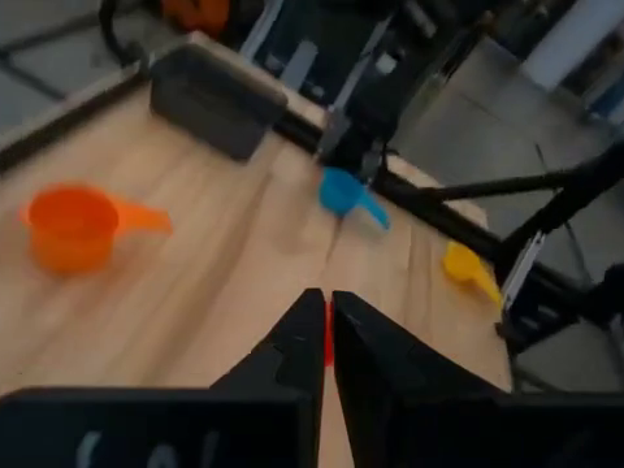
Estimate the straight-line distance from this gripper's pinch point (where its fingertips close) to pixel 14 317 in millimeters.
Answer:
380

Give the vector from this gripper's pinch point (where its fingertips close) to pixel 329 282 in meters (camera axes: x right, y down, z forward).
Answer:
(0.018, 0.048, 0.483)

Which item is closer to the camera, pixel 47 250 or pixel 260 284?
pixel 47 250

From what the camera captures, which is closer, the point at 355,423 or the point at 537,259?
the point at 355,423

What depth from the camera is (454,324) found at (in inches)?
26.25

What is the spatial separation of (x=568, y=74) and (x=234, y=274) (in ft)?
18.289

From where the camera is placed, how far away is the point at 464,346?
64.4cm

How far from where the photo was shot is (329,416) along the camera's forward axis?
0.458 metres

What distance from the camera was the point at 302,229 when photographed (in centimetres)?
63.8

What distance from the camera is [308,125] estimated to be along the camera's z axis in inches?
32.60

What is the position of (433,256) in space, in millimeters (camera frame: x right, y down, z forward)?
(217, 41, 764)

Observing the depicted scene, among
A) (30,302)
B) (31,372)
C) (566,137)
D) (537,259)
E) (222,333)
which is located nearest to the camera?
(31,372)

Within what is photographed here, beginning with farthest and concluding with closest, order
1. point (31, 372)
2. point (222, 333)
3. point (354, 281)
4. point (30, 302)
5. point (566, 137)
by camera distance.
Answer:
point (566, 137) > point (354, 281) > point (222, 333) > point (30, 302) > point (31, 372)

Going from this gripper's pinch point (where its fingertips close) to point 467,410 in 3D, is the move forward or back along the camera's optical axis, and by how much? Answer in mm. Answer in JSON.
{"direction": "back", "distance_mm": 67}

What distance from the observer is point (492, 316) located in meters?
0.730

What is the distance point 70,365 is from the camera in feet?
1.194

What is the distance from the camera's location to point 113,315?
1.354 feet

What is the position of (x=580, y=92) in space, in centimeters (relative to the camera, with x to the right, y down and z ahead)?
(306.5, -161.4, 491.0)

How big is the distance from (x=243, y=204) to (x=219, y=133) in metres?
0.124

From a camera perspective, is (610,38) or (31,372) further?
(610,38)

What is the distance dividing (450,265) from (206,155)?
1.493 feet

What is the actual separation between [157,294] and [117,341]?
0.069 meters

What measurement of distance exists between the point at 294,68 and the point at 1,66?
1233 mm

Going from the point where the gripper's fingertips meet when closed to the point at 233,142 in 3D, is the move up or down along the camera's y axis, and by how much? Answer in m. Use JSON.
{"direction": "up", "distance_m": 0.162}

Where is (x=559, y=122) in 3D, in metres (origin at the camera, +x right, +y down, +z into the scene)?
(3.019, -1.358, 5.238)

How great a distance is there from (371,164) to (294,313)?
0.720 meters

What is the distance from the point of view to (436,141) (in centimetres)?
328.8
